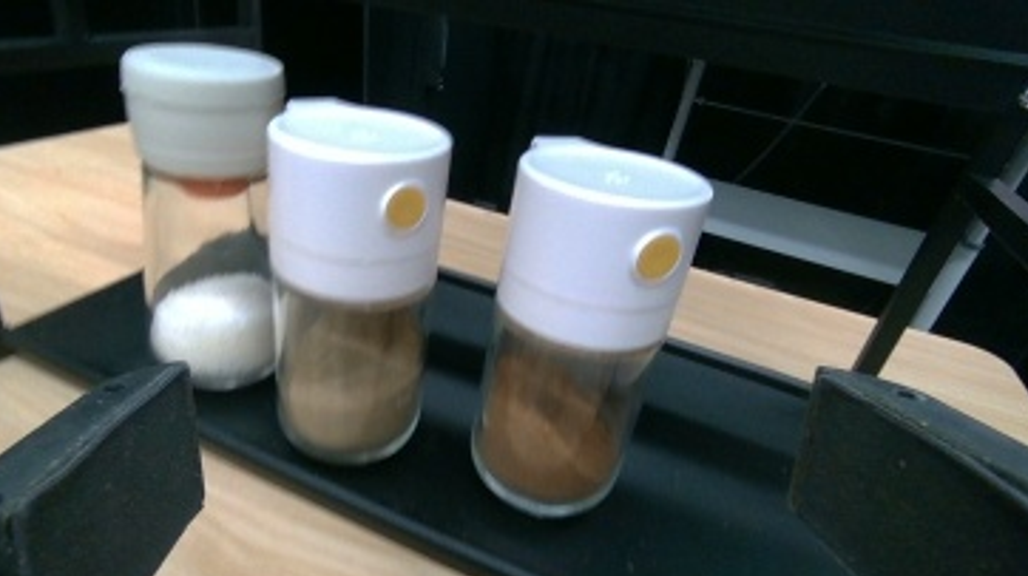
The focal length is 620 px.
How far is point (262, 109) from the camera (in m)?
0.22
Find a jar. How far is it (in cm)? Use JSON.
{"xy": [359, 157], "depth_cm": 17.8}
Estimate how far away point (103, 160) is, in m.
0.55
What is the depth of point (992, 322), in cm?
154.8
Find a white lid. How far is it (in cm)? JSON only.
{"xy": [609, 205], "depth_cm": 17.1}
